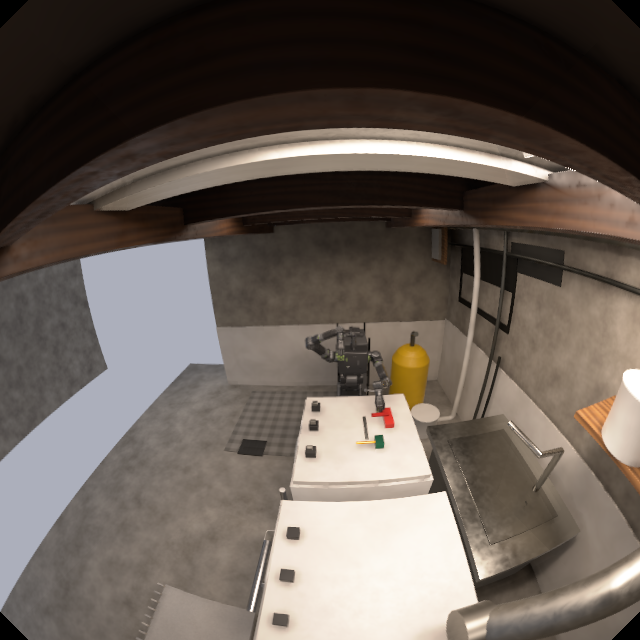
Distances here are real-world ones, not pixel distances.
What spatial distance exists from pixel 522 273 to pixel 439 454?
166.9cm

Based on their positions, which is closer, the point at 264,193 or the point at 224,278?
the point at 264,193

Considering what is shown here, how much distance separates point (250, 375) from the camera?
4.15m

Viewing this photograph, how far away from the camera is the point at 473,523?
1.02 metres

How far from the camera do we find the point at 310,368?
4.03m

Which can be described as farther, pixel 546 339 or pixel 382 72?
pixel 546 339

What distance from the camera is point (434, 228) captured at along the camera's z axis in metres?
3.15

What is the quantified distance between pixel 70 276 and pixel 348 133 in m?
6.11

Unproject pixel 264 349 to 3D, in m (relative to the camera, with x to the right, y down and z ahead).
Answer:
(-0.861, 0.458, 3.970)

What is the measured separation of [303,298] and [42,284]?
16.657 ft

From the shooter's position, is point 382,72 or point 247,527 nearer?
point 382,72

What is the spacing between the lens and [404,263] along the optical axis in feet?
11.28

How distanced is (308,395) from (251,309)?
1558 millimetres

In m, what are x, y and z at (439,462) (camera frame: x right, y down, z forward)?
(0.883, 1.053, 1.590)

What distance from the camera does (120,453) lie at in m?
2.46

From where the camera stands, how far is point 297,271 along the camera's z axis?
356.5 cm

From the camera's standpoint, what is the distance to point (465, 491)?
1.27 meters

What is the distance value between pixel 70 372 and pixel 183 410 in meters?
3.03

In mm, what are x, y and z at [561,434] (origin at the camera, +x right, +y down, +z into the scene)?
(1759, 834, 1184)

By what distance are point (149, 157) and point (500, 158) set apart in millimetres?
820

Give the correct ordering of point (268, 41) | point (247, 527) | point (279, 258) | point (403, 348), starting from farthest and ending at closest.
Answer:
point (279, 258) → point (403, 348) → point (247, 527) → point (268, 41)

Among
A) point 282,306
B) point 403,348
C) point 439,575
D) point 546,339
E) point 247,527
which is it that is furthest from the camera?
point 282,306

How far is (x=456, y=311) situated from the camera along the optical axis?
10.789 feet
